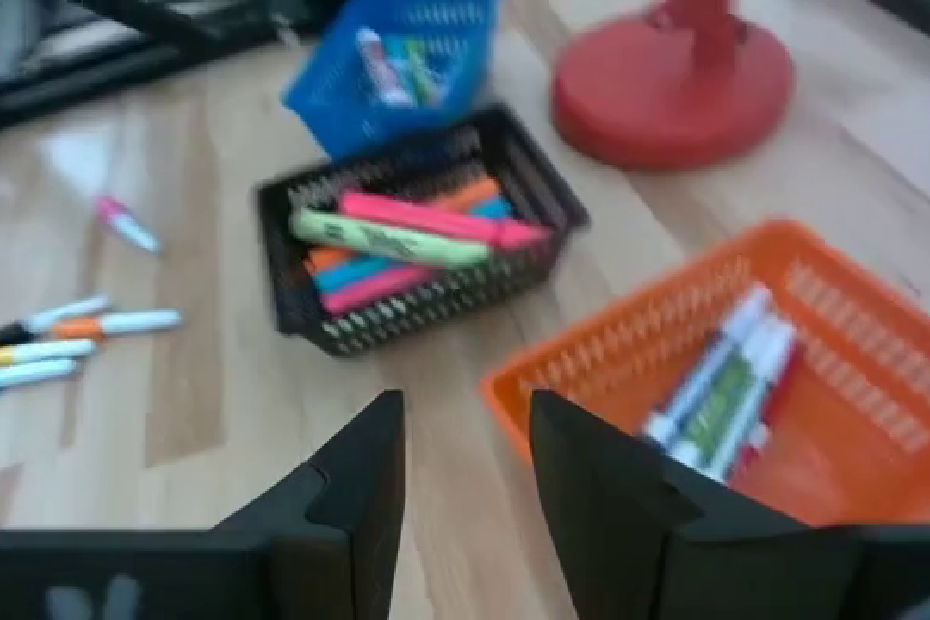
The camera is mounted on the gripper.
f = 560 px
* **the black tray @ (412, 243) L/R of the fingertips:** left
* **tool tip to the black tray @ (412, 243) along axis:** 19.3 centimeters
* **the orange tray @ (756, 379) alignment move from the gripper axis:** right by 12.9 centimeters, down by 5.0 centimeters
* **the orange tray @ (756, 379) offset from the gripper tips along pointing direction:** 10.8 centimeters
